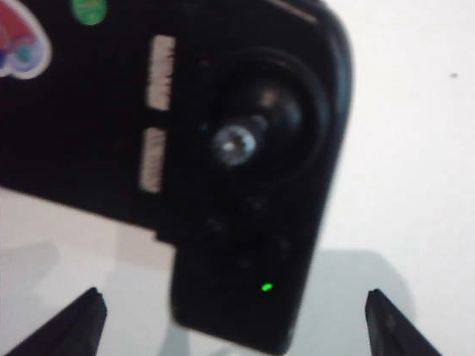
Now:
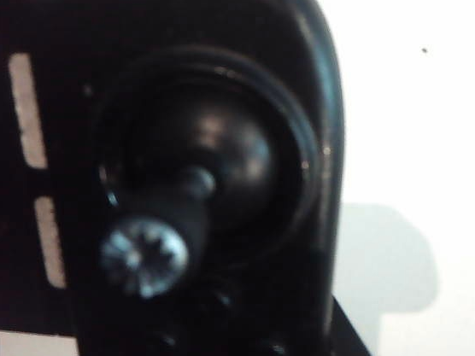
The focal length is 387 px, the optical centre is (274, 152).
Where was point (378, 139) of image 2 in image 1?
[398, 131]
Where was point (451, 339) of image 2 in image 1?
[433, 303]
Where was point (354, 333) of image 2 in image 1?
moved
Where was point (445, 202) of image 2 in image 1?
[441, 188]
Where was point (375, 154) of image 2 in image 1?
[394, 142]
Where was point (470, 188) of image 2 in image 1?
[462, 179]
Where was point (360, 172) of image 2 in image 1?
[381, 155]
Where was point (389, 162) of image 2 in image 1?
[404, 150]
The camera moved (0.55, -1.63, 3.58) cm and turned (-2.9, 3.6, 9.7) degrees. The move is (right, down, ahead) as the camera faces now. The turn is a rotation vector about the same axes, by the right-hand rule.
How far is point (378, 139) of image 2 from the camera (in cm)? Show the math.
In image 1: (398, 131)
Lens distortion: small
With the camera's turn undone = (398, 131) rotated by (2.9, -3.6, -9.7) degrees = (366, 94)
Parallax in y = 94 - 139 = -45 px
Pixels from centre = 94 - 152 = -58 px
Depth = (focal length * move down - pixels from centre * move ahead) / parallax = (387 * (-1.63) - (-58) * 3.58) / (-45) = (-630.81 - (-207.64)) / (-45) = -423.17 / (-45) = 9.4 cm
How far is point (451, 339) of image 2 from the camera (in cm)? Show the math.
In image 1: (433, 303)
Lens distortion: small
With the camera's turn undone = (433, 303) rotated by (2.9, -3.6, -9.7) degrees = (423, 252)
Parallax in y = 252 - 339 = -87 px
Pixels from centre = 252 - 152 = 100 px
Depth = (focal length * move down - pixels from centre * move ahead) / parallax = (387 * (-1.63) - 100 * 3.58) / (-87) = (-630.81 - 358) / (-87) = -988.81 / (-87) = 11.4 cm
